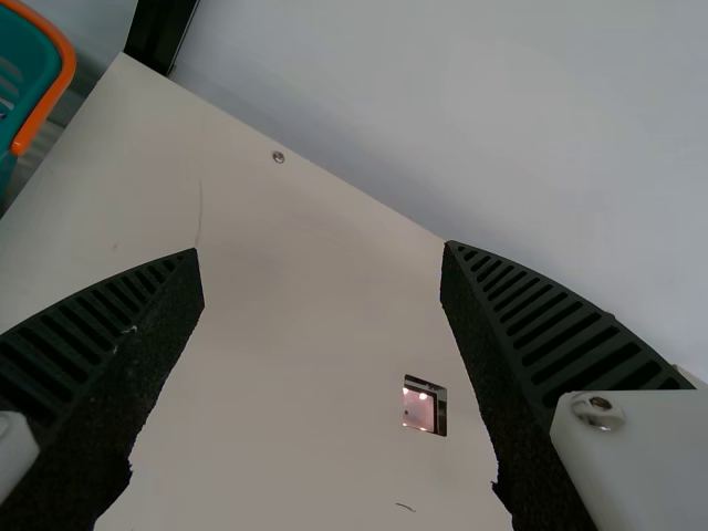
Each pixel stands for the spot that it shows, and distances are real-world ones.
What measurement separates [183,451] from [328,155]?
0.364 meters

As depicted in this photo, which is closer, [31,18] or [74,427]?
[74,427]

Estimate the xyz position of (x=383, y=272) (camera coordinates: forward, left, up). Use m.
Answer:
(0.488, -0.033, -0.016)

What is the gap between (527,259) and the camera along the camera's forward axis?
66.6 centimetres

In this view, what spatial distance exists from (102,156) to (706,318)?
908 millimetres

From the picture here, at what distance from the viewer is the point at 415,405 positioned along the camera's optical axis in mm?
441

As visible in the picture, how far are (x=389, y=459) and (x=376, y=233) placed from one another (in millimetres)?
241

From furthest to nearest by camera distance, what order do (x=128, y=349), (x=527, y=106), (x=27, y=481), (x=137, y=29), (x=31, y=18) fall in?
1. (x=527, y=106)
2. (x=137, y=29)
3. (x=31, y=18)
4. (x=128, y=349)
5. (x=27, y=481)

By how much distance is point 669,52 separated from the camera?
392 millimetres

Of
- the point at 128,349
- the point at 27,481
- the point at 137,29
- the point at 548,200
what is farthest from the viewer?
the point at 548,200

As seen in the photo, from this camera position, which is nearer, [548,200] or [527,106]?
[527,106]

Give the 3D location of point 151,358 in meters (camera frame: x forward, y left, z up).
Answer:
(0.100, 0.047, -0.023)

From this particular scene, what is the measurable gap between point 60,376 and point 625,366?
0.101 m

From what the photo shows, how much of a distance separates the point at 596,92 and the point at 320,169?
0.298 metres

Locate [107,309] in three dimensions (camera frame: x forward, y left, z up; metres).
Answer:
(0.095, 0.055, -0.011)

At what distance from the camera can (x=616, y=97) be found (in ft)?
1.421

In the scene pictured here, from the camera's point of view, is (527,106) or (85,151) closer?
(85,151)

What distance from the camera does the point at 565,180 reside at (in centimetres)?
52.9

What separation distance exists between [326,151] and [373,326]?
0.225 meters

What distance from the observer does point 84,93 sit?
16.00 inches

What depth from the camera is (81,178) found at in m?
0.331

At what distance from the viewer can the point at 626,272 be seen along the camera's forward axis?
2.154 feet

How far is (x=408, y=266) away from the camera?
0.519 meters
